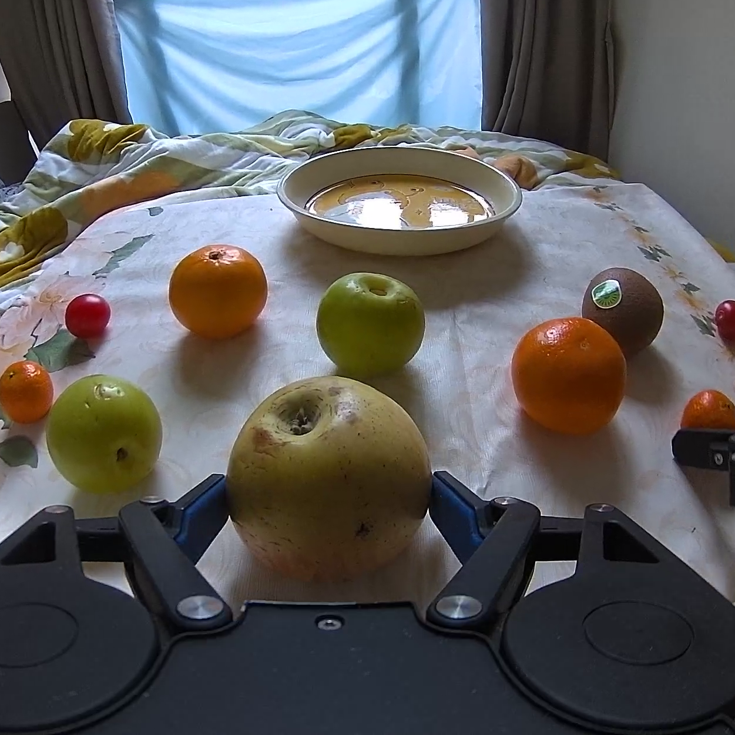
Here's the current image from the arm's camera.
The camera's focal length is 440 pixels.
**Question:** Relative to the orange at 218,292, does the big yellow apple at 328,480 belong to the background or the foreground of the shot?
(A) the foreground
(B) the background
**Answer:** A

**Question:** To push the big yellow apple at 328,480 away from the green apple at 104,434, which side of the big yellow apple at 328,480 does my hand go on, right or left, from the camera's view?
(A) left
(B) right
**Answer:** A

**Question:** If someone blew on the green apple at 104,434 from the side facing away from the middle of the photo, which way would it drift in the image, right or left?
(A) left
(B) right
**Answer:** B

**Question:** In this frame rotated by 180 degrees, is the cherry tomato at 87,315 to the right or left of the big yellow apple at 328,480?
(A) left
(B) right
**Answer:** B

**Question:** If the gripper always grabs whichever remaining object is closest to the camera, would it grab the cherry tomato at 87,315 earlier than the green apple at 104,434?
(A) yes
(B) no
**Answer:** B

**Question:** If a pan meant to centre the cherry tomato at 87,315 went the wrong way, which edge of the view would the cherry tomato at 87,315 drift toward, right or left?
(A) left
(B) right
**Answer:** A

